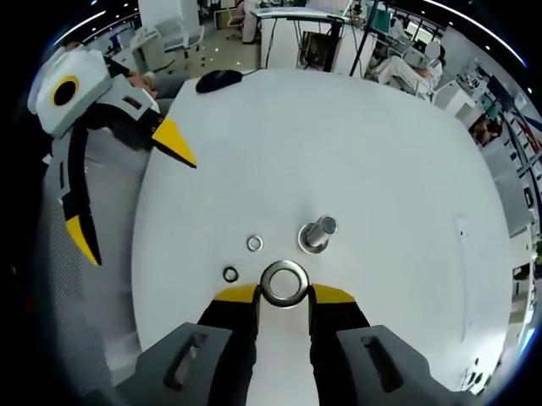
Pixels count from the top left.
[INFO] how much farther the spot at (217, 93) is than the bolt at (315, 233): 15.2 cm.
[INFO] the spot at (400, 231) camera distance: 21.4 cm.
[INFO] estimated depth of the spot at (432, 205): 23.6 cm.
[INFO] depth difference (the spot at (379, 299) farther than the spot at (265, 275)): 5.1 cm.
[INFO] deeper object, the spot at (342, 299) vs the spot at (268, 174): The spot at (268, 174).
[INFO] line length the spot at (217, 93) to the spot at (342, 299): 40.4 cm.
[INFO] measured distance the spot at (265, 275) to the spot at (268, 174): 14.4 cm.
